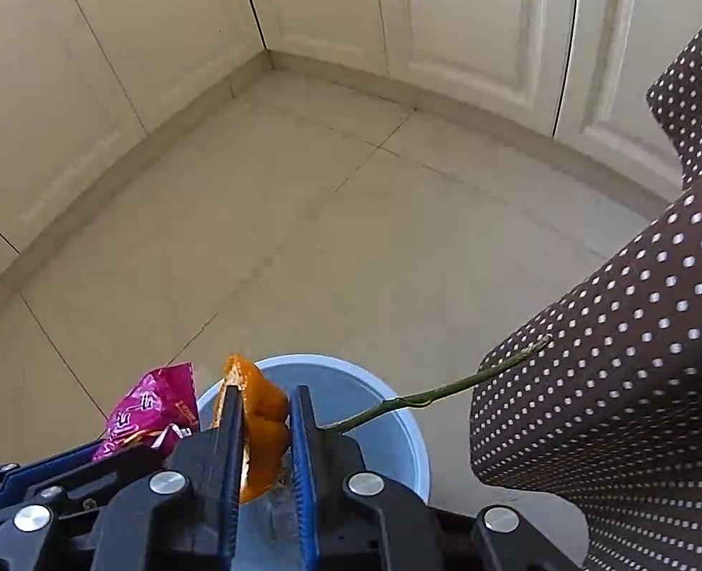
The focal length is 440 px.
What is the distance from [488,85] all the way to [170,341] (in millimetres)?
800

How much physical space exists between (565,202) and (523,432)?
27.41 inches

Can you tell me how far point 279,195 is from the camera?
2.940ft

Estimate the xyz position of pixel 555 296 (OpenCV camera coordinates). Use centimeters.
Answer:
(36.3, 1.8, 71.6)

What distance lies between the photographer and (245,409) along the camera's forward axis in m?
0.114

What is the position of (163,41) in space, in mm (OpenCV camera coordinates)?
(-409, -577, 842)

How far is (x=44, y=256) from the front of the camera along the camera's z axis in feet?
2.785

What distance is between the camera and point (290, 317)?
738 millimetres

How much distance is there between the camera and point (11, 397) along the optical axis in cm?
68.1

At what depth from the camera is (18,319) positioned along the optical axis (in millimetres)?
785

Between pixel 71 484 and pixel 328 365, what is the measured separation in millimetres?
305

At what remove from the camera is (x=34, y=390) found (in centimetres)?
68.9

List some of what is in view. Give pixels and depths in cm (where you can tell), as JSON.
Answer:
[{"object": "dotted tablecloth", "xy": [693, 349]}, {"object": "orange peel", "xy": [264, 434], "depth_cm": 11.5}]

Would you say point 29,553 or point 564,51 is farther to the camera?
point 564,51

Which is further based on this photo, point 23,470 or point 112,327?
point 112,327

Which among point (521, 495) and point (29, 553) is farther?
point (521, 495)

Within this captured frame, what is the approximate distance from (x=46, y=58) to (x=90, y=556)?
0.938m

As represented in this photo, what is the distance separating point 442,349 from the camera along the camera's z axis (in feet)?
2.251
